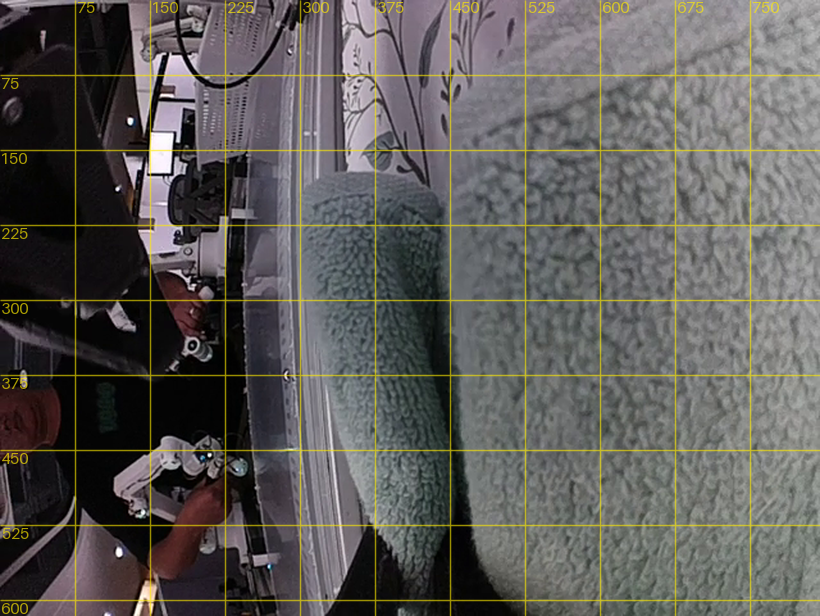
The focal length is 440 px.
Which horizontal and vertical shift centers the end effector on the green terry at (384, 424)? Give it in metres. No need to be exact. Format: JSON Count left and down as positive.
{"left_m": 0.01, "down_m": -0.04}
